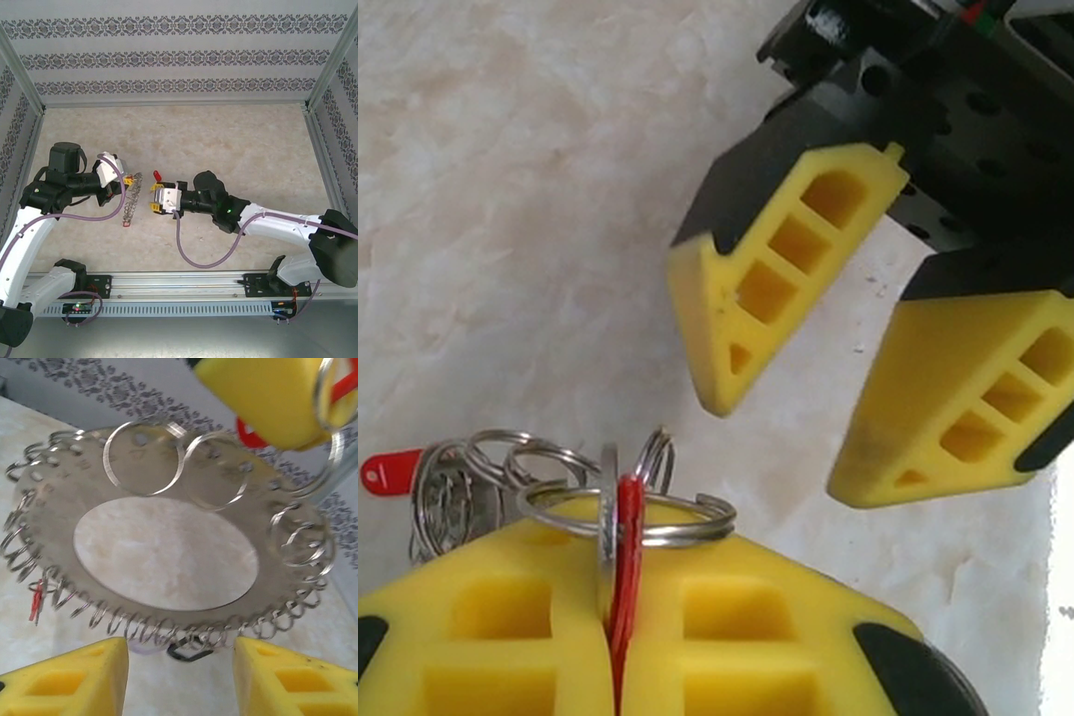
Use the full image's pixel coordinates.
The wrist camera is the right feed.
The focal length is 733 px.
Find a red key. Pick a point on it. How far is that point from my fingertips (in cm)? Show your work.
Where the fingertips would meet: at (621, 543), depth: about 9.4 cm
Red key: at (397, 472), depth: about 37.0 cm
Ahead = object depth - fingertip depth = 37.0 - 9.4 = 27.6 cm
Right of the fingertips: about -11.1 cm
Down from the fingertips: about 6.5 cm
Straight-line distance = sqrt(ahead^2 + right^2 + down^2) = sqrt(27.6^2 + (-11.1)^2 + 6.5^2) = 30.5 cm
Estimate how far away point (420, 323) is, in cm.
43.1
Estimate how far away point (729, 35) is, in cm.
54.3
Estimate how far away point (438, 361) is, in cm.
41.5
